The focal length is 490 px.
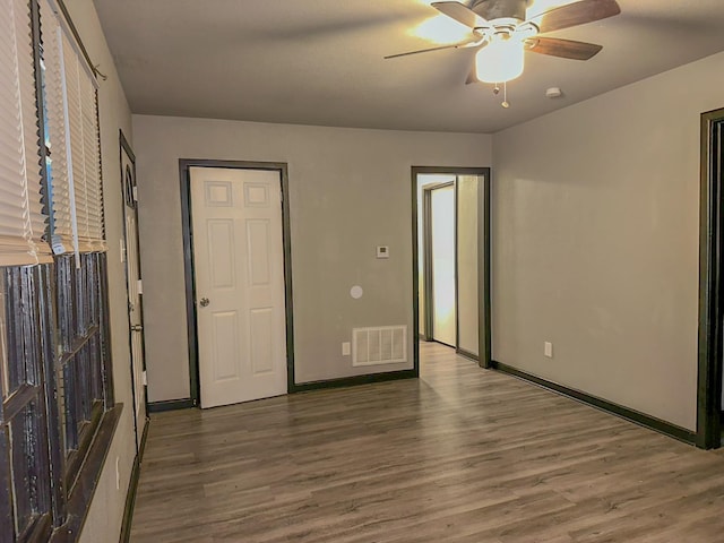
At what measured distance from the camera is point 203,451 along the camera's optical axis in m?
3.35

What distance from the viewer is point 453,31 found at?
2.54m

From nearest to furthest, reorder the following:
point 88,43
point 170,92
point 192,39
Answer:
point 88,43 < point 192,39 < point 170,92

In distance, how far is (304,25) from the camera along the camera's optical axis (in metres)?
2.42

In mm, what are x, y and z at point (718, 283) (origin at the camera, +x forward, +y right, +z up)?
(3074, 2258, -75)

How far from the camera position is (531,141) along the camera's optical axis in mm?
4574

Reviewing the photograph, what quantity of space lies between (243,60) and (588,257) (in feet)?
9.88

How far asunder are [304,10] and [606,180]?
2694mm

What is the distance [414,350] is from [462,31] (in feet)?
10.6

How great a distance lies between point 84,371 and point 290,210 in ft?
9.53

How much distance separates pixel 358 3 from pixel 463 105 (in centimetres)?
195

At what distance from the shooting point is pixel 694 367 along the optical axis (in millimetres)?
3205

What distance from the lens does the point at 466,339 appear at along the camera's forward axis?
5770 mm

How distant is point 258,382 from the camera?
14.6 feet

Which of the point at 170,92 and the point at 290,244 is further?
the point at 290,244

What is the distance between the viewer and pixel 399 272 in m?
4.92

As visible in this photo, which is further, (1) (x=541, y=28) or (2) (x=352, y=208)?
(2) (x=352, y=208)

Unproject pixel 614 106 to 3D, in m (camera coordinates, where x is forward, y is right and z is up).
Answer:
(3.67, 1.91, 1.24)

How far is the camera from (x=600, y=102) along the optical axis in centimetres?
379

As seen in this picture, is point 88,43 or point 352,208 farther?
point 352,208

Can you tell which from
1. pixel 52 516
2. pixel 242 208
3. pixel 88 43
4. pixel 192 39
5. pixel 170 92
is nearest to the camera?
pixel 52 516

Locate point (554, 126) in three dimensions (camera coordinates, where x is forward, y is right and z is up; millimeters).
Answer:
(4262, 1692, 1275)

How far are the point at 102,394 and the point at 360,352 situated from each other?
9.76 ft
